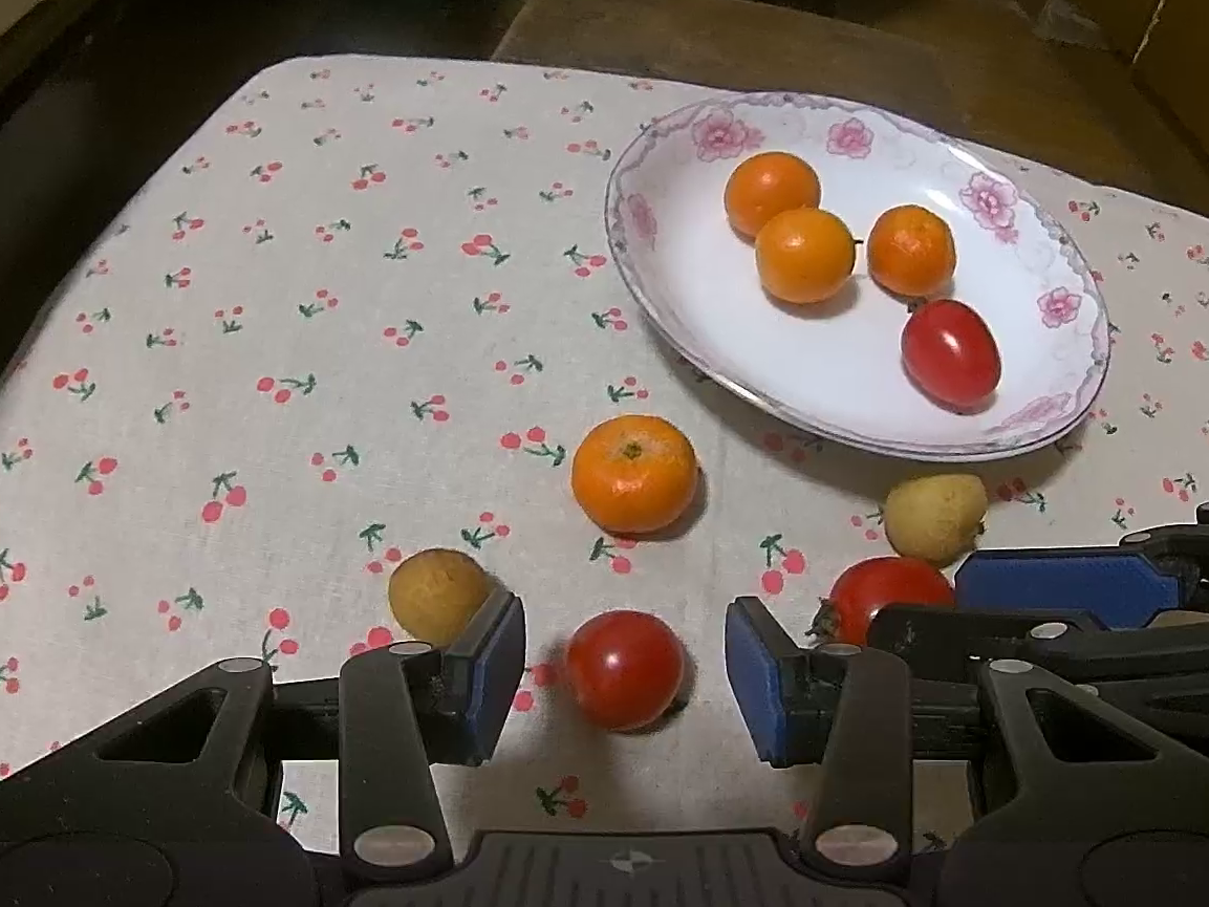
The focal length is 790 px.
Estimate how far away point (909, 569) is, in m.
0.192
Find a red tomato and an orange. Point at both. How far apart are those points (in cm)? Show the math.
Red tomato: pixel (623, 661), depth ~ 17.3 cm
Orange: pixel (634, 467), depth ~ 20.6 cm
Difference in the image plane ~ 4.3 cm
Depth difference = 20.6 - 17.3 = 3.3 cm
Distance = sqrt(difference in the image plane**2 + depth difference**2) = sqrt(4.3**2 + 3.3**2) = 5.4 cm
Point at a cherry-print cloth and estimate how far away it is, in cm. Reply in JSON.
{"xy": [344, 344], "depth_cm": 24.5}
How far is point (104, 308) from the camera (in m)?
0.239
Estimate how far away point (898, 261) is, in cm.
26.5
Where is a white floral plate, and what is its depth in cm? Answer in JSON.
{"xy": [827, 372], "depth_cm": 25.4}
